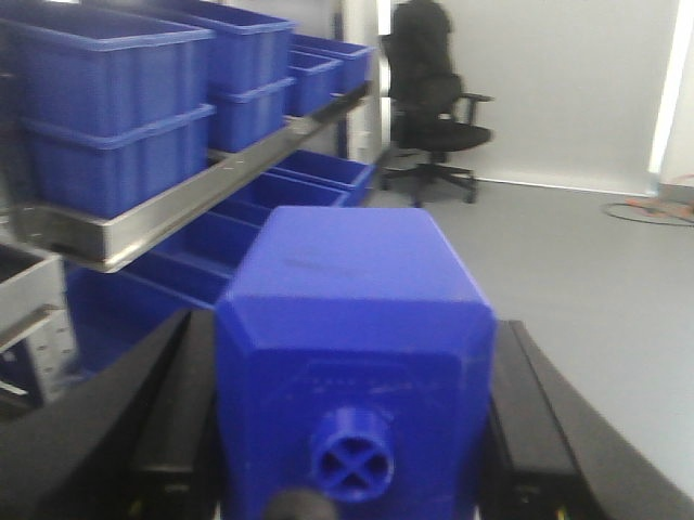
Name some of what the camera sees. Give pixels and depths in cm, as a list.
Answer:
- small blue plastic bottle-shaped block (352, 286): 8.7 cm

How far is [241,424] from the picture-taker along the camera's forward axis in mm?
80

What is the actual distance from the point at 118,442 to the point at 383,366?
0.038 meters

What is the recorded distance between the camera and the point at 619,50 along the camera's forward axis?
11.798 ft

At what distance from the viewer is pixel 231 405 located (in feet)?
0.273

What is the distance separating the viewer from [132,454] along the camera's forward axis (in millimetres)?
78

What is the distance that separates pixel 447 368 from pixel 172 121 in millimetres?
1004

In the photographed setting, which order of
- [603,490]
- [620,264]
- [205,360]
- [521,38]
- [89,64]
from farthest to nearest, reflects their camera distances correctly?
[521,38], [620,264], [89,64], [205,360], [603,490]

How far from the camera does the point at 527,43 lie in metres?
3.824

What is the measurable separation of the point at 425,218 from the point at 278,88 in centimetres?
136.8

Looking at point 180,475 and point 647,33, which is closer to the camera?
point 180,475

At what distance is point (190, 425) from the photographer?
8.3 cm

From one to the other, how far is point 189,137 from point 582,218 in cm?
326.7

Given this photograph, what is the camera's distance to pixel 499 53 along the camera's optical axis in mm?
3921

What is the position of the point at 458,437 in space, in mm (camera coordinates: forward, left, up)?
(82, -19, -31)

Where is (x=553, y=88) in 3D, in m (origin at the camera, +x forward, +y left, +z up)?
(3.873, -1.565, 1.051)

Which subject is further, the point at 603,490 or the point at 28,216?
the point at 28,216

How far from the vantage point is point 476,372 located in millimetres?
80
